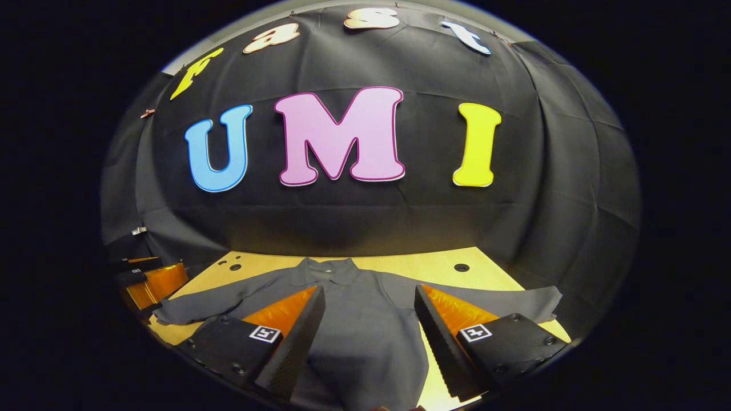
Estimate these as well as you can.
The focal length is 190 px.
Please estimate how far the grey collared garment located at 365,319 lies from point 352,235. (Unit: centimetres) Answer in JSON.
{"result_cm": 32.8}
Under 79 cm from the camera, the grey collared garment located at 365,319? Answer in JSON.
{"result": true}
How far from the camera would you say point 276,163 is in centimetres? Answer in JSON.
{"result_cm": 48.3}
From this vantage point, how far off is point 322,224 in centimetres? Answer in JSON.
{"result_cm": 59.2}
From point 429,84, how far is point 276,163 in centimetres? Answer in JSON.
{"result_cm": 54.0}
